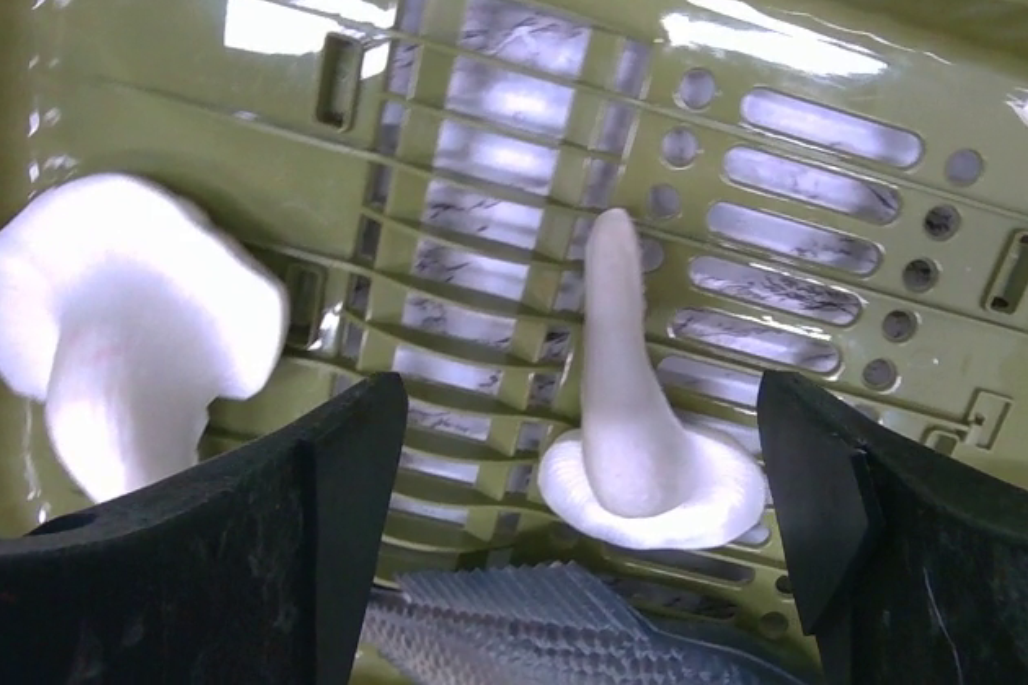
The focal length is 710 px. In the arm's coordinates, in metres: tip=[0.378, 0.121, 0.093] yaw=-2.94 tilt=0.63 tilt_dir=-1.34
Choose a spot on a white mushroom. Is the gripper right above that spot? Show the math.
White mushroom: pixel (128, 309)
Where the gripper would land: (588, 343)
Offset right in the picture ≈ -0.117 m
Offset up in the picture ≈ 0.009 m
Picture right, in the arm's axes = (cos(yaw), sin(yaw)) = (cos(-2.94), sin(-2.94)) = (-0.980, -0.200)
Picture up, in the arm's axes = (-sin(yaw), cos(yaw)) = (0.200, -0.980)
Move = offset right × picture right + offset up × picture up = -0.117 × (-0.980, -0.200) + 0.009 × (0.200, -0.980) = (0.116, 0.015) m
Goal = tip + move = (0.378, 0.121) + (0.116, 0.015) = (0.494, 0.136) m
Distance to move = √(0.116² + 0.015²) = 0.117 m
Lined up (within 0.02 m)? 0.117 ≥ 0.02, so no
